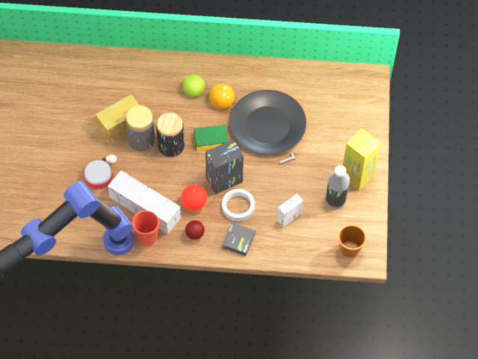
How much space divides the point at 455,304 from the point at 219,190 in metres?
1.120

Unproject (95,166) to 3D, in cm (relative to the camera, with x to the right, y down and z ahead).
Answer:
(-43.0, -3.9, 380.6)

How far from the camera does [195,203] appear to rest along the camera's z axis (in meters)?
3.722

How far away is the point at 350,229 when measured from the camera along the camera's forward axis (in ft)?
12.092

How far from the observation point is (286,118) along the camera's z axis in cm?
393.4

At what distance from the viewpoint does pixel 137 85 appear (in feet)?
13.100

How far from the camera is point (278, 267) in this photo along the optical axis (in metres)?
3.686

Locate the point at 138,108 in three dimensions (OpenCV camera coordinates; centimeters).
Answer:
(-29.9, -21.0, 378.7)

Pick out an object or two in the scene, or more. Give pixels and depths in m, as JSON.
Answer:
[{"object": "jar", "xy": [170, 134], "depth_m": 3.756}]

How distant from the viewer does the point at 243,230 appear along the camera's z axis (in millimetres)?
3718

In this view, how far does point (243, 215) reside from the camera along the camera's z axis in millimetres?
3741

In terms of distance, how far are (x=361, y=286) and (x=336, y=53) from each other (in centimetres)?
91.2

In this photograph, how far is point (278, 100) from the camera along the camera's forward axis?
155.80 inches

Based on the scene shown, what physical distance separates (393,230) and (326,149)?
0.811 metres

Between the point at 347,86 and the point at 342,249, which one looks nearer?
the point at 342,249

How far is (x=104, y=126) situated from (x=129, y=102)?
11.1 centimetres

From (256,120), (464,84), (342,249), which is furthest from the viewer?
(464,84)

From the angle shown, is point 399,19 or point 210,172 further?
point 399,19
